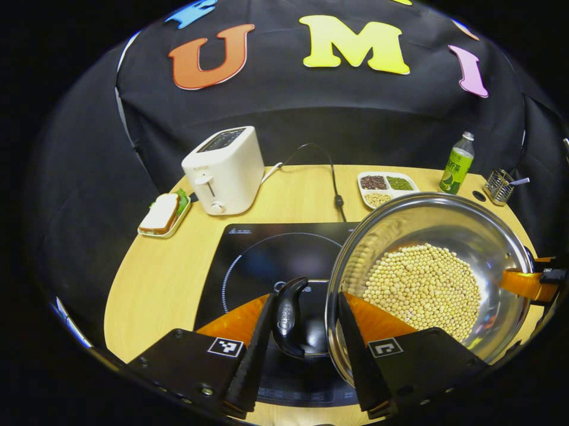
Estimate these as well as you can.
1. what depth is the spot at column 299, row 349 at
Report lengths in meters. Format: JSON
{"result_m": 0.105}
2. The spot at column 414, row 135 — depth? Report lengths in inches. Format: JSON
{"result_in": 18.8}
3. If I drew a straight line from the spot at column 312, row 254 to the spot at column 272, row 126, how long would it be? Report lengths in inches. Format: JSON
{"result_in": 18.2}
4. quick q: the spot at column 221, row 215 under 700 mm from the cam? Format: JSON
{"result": true}
